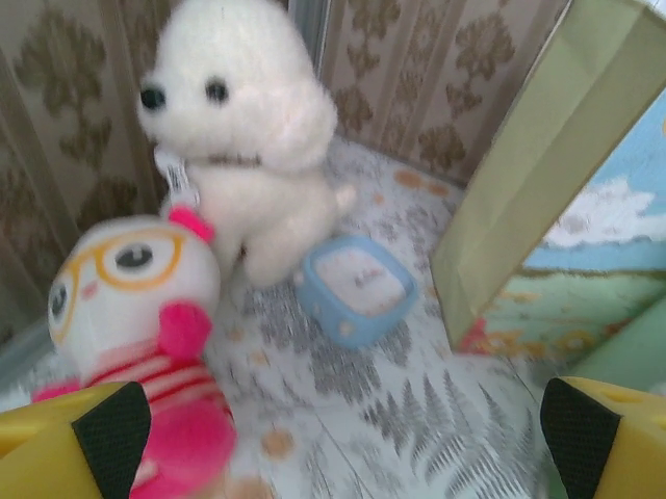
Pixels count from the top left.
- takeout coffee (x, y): Not in frame.
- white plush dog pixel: (234,136)
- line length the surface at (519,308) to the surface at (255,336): 21.3 cm.
